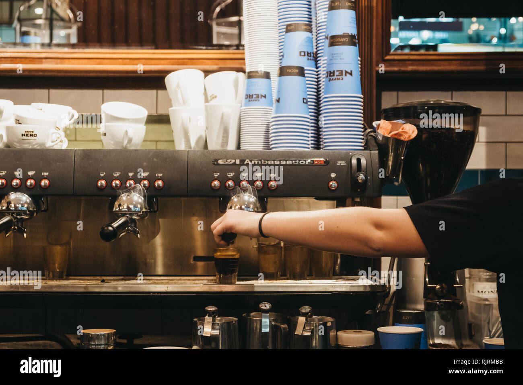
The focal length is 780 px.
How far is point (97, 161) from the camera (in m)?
1.618
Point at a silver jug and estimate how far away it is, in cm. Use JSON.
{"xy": [312, 331], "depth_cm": 156.4}
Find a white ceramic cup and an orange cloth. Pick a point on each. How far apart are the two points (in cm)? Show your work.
White ceramic cup: pixel (34, 136), depth ≈ 165.5 cm
Orange cloth: pixel (397, 130), depth ≈ 164.1 cm
Offset in the image plane ≈ 76.9 cm
Depth offset = 165.5 - 164.1 = 1.4 cm
Total distance = √(offset in the image plane² + depth offset²) = √(76.9² + 1.4²) = 76.9 cm
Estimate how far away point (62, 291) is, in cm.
163.5
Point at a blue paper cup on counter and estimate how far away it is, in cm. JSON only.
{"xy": [342, 66], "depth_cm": 168.1}
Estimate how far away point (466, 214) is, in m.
1.277
